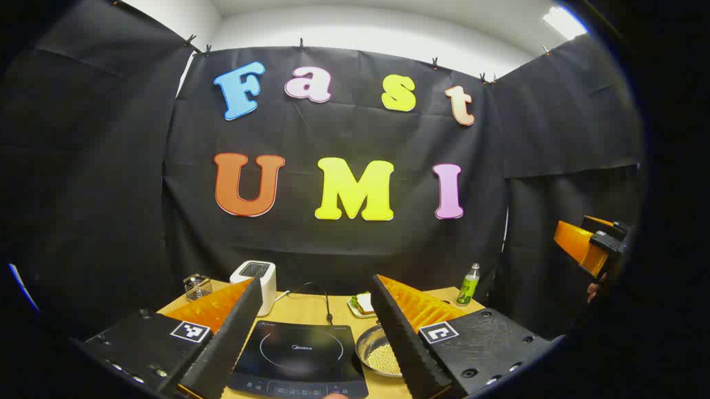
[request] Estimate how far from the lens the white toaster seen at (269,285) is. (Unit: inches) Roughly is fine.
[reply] About 23in.
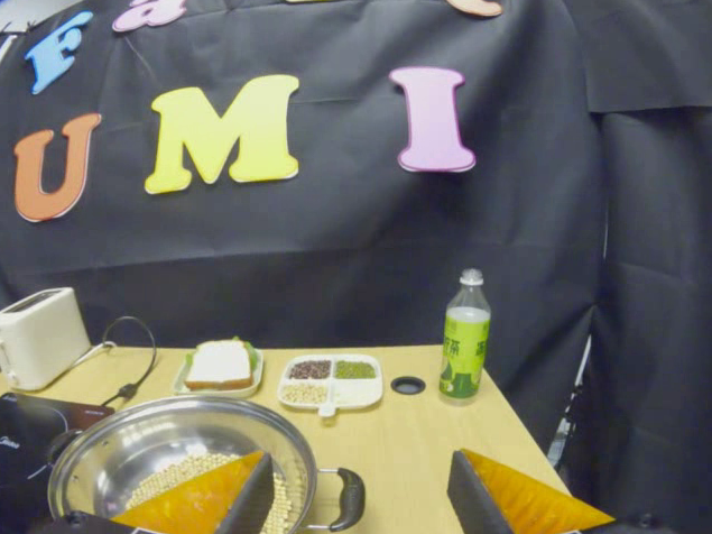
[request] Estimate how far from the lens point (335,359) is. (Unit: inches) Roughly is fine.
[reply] About 24in.
